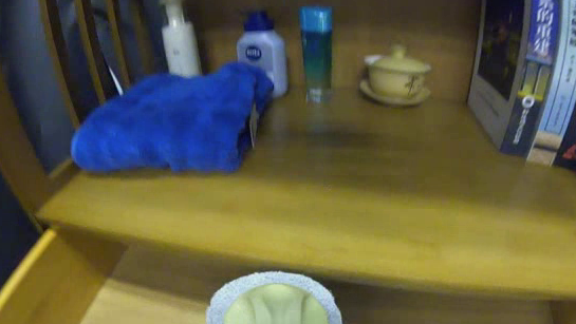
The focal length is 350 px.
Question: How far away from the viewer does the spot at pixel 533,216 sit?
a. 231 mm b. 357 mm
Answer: a.

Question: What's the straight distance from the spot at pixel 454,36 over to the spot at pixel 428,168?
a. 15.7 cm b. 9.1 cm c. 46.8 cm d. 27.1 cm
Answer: d.

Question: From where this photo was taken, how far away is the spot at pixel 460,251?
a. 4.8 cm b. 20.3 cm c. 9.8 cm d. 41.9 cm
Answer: b.

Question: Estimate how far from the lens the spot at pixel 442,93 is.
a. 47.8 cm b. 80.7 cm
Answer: a.

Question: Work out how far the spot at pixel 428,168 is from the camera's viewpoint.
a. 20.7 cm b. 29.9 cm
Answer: b.

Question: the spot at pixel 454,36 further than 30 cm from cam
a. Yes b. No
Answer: a.

